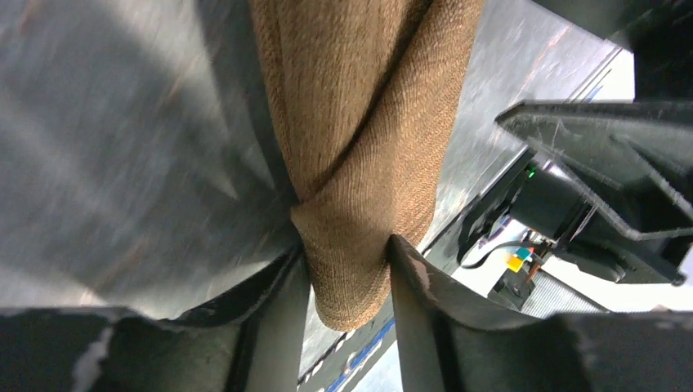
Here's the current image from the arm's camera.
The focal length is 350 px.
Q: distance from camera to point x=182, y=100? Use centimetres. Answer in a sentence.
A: The depth is 8.2 cm.
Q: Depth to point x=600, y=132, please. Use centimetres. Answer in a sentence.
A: I'd estimate 12.0 cm.
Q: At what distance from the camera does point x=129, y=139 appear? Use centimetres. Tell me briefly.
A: Depth: 7.7 cm.
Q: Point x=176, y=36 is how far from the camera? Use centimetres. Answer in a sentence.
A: It's 7.3 cm away.
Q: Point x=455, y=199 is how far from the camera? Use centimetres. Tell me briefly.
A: 27.9 cm from the camera.
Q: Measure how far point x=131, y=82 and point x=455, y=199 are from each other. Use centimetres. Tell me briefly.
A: Around 24.5 cm.
